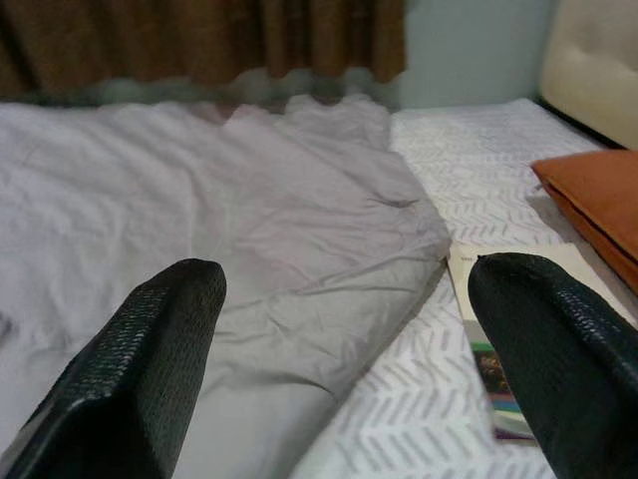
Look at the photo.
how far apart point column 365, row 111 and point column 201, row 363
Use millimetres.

Approximately 954 millimetres.

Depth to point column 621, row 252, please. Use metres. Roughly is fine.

Approximately 0.47 metres.

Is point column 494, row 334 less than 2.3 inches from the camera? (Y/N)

N.

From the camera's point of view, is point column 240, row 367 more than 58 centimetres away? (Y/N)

N.

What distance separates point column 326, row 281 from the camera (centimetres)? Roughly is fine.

Approximately 51 centimetres.

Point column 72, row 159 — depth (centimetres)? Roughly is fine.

Approximately 84 centimetres.

